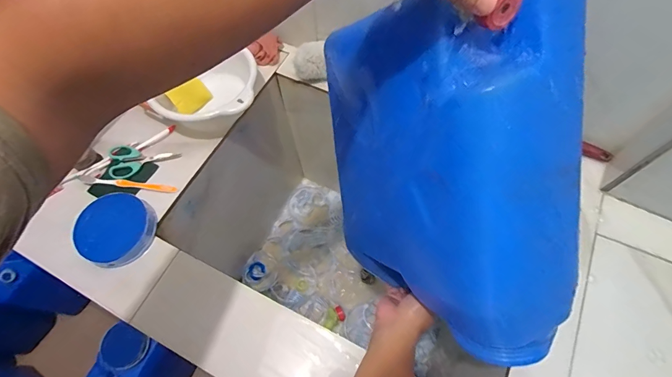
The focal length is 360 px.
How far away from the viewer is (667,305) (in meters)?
0.561

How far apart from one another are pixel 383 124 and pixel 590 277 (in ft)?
1.358

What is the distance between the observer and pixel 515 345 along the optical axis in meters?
0.385

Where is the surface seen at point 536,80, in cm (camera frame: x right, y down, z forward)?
(18.2, -9.8, 33.0)

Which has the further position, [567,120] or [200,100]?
[200,100]

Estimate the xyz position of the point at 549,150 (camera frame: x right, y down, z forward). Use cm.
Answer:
(20.7, -3.7, 35.4)

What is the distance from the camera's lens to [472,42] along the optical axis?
34.8 centimetres

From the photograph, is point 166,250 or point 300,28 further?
point 300,28

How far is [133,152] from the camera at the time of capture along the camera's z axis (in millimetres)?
646

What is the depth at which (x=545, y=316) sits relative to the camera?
38.6cm

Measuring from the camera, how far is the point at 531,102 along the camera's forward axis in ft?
1.091

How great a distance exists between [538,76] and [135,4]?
1.063 feet

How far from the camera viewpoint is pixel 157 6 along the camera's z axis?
0.201 metres

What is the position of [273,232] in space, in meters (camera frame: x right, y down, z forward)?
(-0.180, 0.128, 1.024)

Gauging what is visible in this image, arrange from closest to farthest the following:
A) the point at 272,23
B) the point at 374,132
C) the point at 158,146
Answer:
the point at 272,23
the point at 374,132
the point at 158,146

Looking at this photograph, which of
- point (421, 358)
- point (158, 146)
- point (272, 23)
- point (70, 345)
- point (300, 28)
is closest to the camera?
point (272, 23)

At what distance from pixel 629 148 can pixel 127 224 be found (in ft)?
2.738

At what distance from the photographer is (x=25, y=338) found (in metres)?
1.250

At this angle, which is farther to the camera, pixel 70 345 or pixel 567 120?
pixel 70 345

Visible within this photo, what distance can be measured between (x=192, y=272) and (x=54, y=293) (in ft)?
3.339

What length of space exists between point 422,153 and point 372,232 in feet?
0.514

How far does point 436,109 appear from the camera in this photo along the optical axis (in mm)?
355

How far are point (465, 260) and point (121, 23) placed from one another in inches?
13.98
